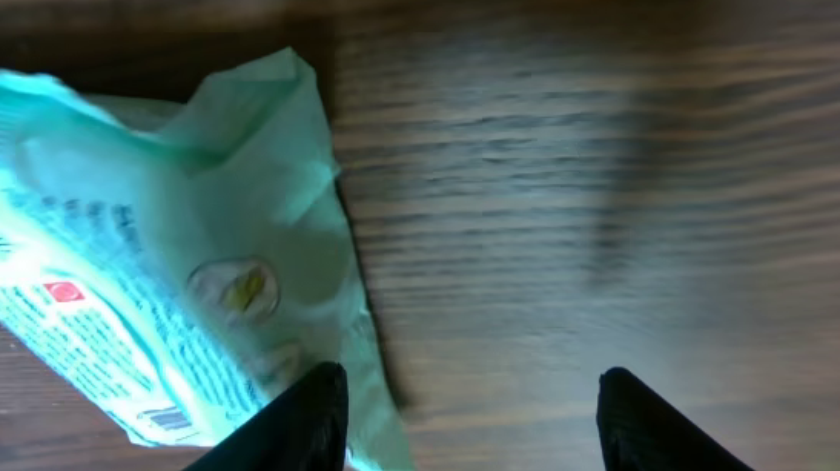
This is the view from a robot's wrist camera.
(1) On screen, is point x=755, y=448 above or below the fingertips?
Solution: below
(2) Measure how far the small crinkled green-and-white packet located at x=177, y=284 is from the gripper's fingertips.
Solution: about 5.5 centimeters
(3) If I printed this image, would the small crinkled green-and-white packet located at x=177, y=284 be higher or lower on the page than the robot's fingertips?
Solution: higher
